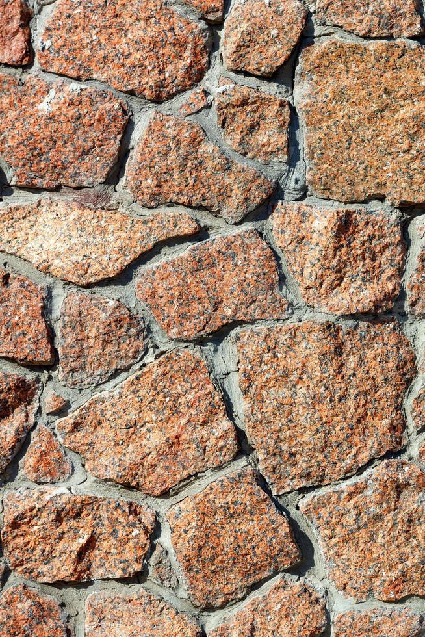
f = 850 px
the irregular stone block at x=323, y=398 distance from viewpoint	1.21 meters
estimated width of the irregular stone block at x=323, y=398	0.27 meters
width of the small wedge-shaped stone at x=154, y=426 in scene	0.23 meters
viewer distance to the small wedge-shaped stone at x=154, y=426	1.21 meters
